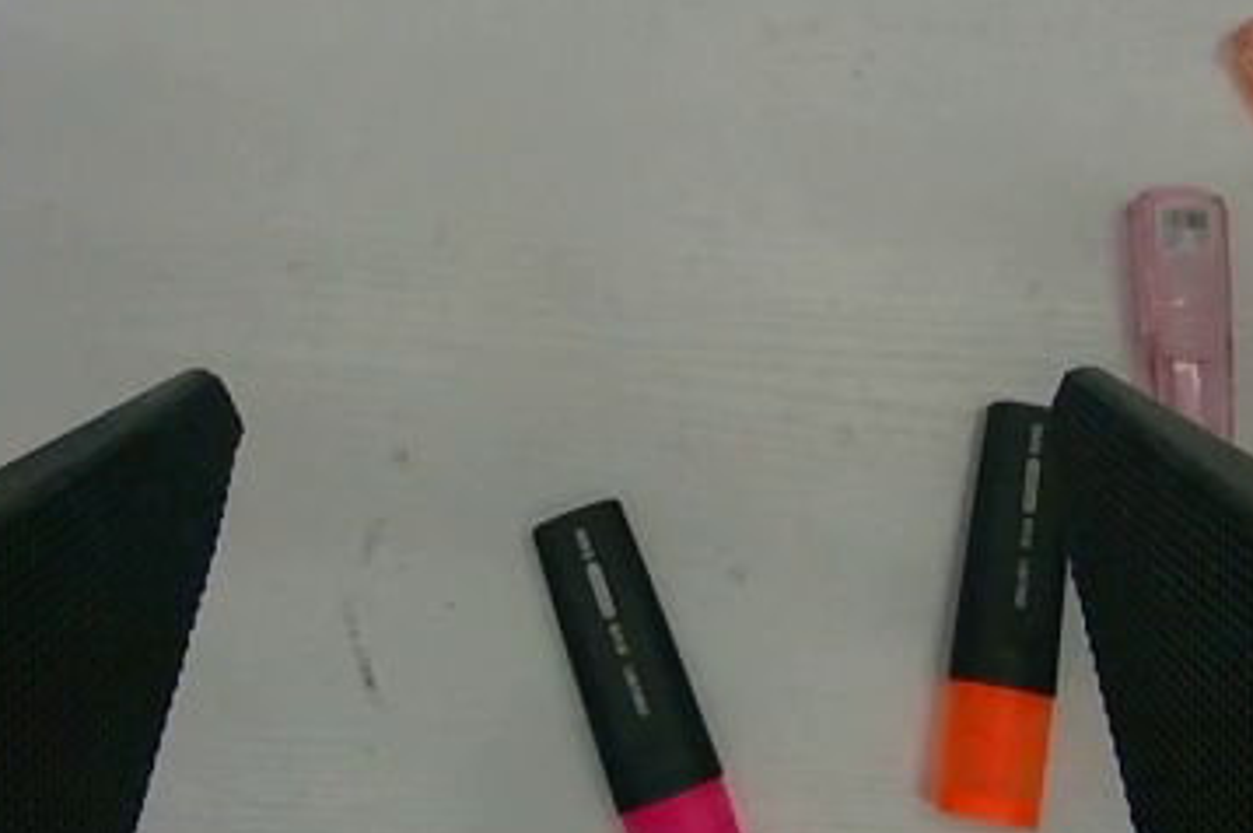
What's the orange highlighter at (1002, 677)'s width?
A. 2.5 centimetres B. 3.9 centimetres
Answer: A
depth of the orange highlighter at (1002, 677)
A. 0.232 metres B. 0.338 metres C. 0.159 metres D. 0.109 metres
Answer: B
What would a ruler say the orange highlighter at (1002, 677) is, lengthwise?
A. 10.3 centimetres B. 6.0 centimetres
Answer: A
